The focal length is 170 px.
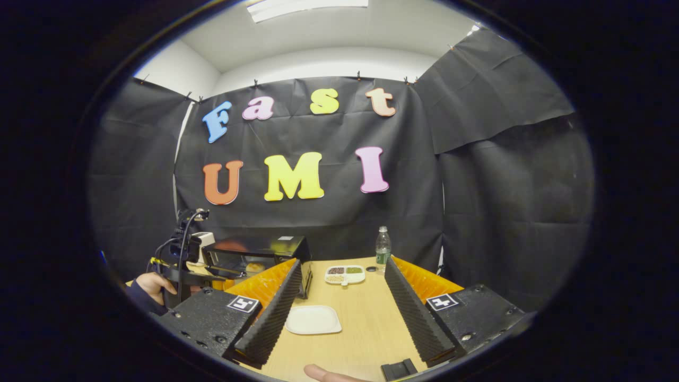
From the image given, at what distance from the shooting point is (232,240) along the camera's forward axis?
1.815ft

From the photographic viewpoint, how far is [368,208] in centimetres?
95.6

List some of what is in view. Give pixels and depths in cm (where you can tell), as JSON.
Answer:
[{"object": "oven", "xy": [254, 254], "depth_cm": 42.7}, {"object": "bottle", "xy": [383, 248], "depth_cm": 60.7}, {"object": "bare white plate", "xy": [313, 319], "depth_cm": 34.2}, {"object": "wooden table", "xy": [365, 329]}]

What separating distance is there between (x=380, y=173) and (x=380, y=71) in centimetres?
106.3

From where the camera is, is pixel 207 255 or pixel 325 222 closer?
pixel 207 255

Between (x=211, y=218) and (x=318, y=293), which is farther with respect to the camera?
(x=211, y=218)

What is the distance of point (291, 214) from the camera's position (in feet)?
3.07

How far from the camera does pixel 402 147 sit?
98.8 cm

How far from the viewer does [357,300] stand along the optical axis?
0.44m

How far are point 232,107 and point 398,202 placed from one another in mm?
1395

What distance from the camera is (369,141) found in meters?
0.98

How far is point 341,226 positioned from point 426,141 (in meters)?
0.84

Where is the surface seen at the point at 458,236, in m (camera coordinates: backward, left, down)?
(-0.783, -0.690, 0.281)

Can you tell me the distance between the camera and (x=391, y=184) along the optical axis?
96.9 cm

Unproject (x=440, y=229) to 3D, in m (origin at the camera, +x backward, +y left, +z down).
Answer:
(-0.942, -0.647, 0.262)

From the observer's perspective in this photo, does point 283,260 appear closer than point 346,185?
Yes

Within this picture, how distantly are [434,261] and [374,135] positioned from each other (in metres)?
1.02

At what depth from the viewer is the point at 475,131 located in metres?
0.60
